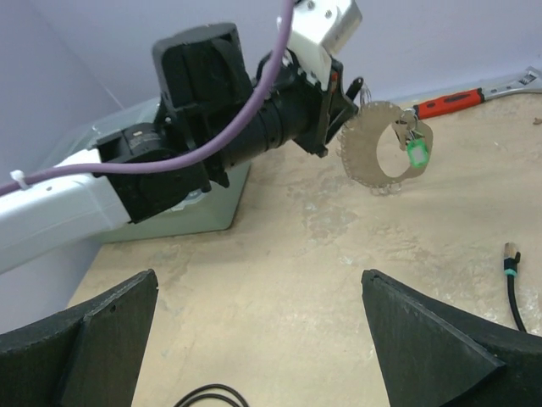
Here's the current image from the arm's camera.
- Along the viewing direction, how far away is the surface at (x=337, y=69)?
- ~33.9 cm
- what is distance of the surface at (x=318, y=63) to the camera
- ~31.6 cm
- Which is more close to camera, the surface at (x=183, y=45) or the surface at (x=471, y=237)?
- the surface at (x=183, y=45)
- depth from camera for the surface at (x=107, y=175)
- ~28.0 cm
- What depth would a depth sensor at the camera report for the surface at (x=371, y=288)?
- ~13.6 cm
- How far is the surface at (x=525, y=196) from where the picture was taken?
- ~48.3 cm
